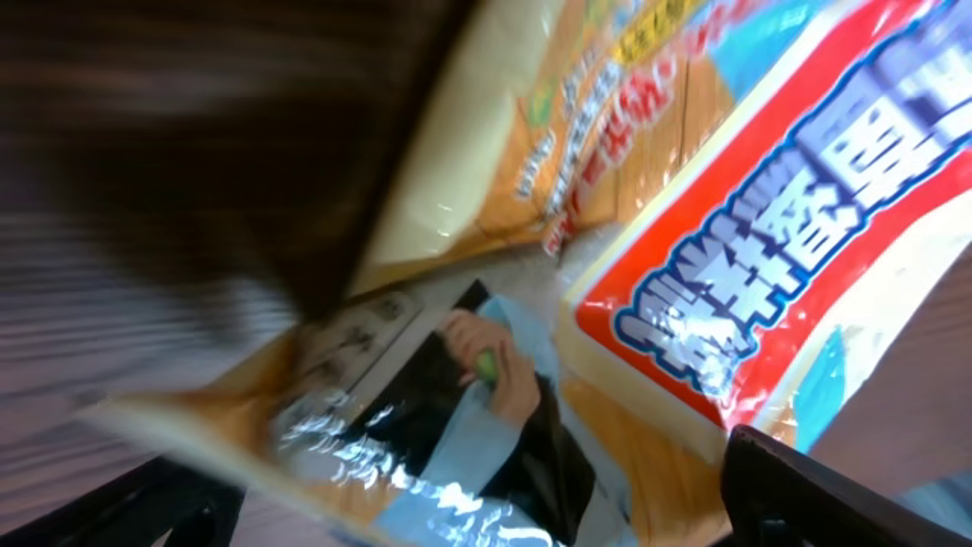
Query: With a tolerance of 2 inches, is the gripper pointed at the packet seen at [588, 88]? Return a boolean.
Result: false
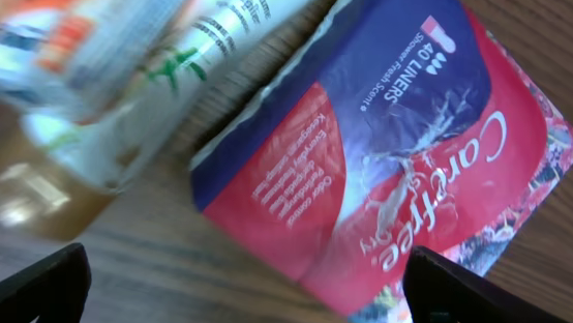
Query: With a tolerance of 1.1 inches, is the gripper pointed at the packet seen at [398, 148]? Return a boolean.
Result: false
